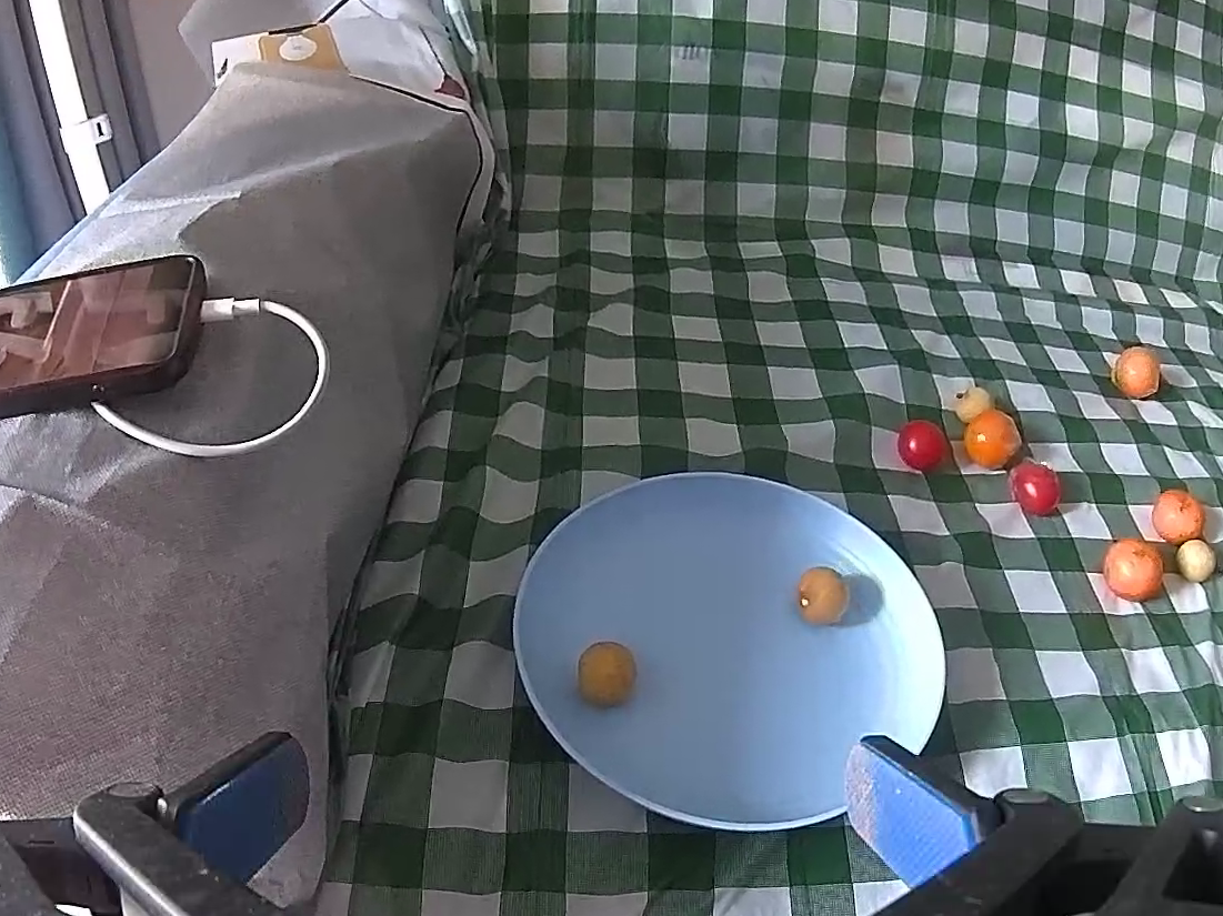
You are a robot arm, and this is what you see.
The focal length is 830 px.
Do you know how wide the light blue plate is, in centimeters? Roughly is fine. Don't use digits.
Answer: Nineteen centimetres.
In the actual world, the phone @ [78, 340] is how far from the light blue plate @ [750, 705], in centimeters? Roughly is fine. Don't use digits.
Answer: Thirty centimetres.
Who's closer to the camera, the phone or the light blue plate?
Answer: The phone.
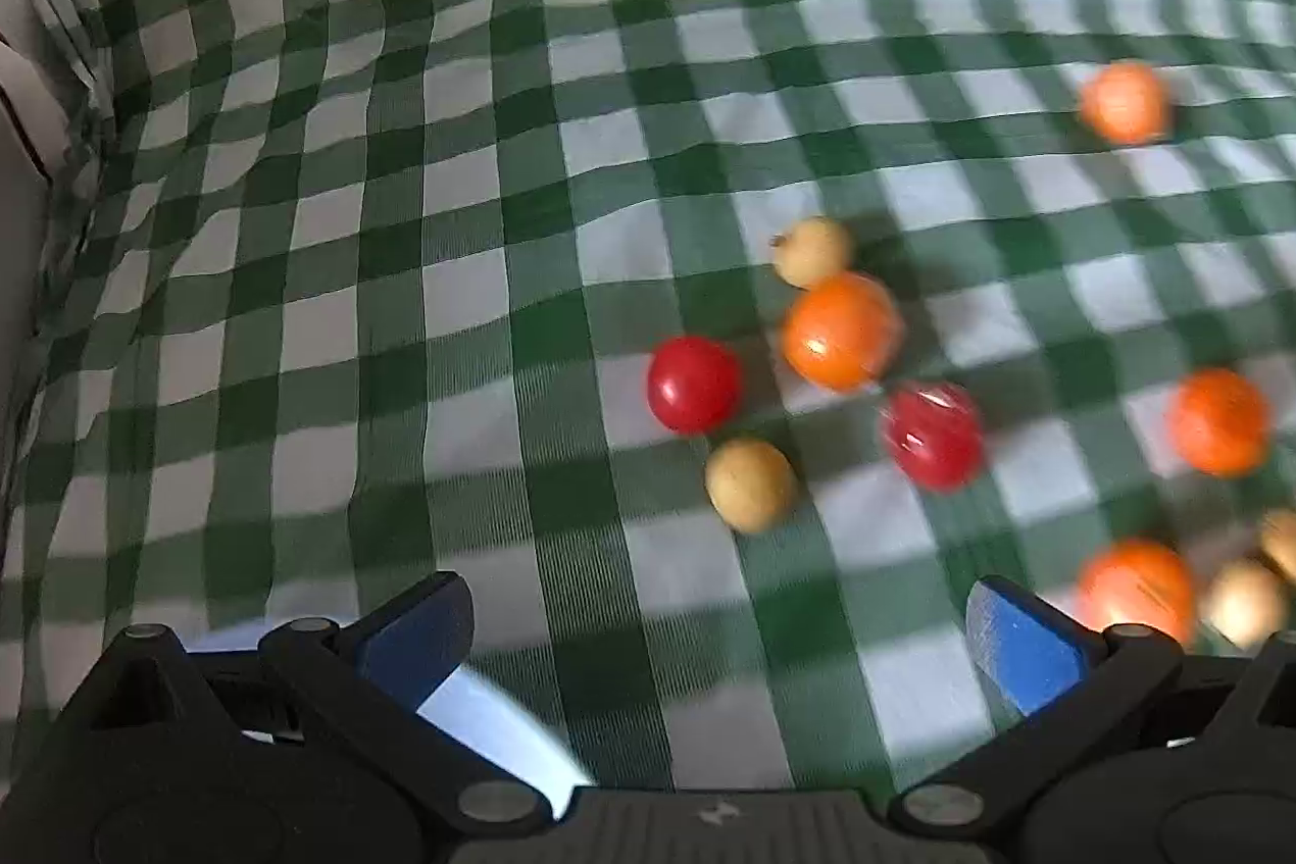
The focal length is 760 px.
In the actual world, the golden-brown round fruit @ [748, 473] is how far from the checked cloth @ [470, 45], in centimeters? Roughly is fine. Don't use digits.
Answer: Twenty-four centimetres.
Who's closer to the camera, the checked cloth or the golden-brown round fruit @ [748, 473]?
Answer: The golden-brown round fruit.
